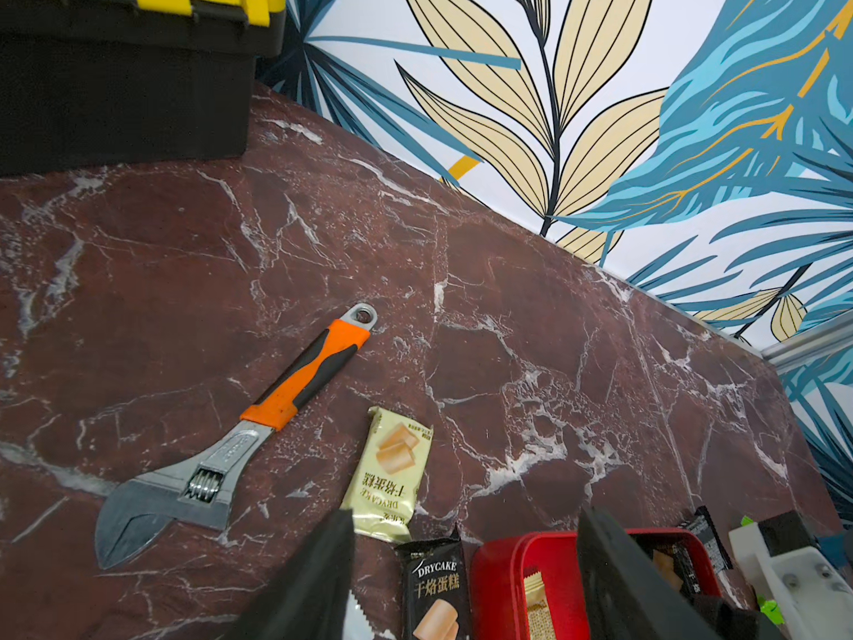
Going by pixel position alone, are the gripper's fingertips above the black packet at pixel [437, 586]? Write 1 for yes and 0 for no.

1

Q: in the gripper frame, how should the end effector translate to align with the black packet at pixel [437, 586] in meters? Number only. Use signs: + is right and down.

(-0.016, 0.161)

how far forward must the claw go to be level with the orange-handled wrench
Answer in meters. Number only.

0.105

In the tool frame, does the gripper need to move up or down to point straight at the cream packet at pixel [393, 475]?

down

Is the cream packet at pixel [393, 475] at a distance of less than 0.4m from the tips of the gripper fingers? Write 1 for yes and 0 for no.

1

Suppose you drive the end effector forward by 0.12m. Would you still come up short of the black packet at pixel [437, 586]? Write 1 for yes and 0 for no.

0

